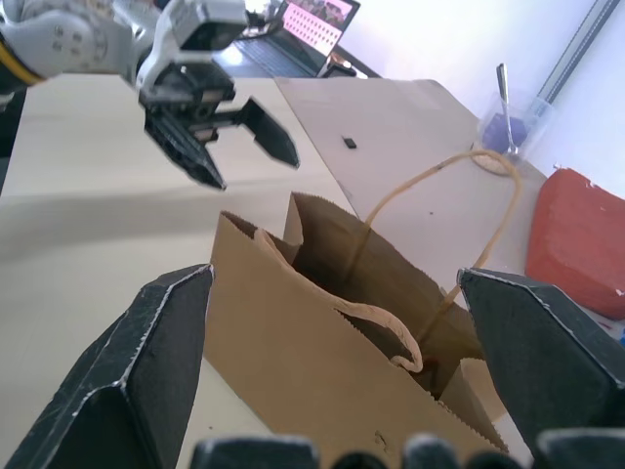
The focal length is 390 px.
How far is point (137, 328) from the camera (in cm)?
6.5
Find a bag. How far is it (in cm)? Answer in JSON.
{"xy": [305, 341], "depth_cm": 21.5}
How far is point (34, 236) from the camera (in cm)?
36.2
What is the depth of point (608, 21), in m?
0.739
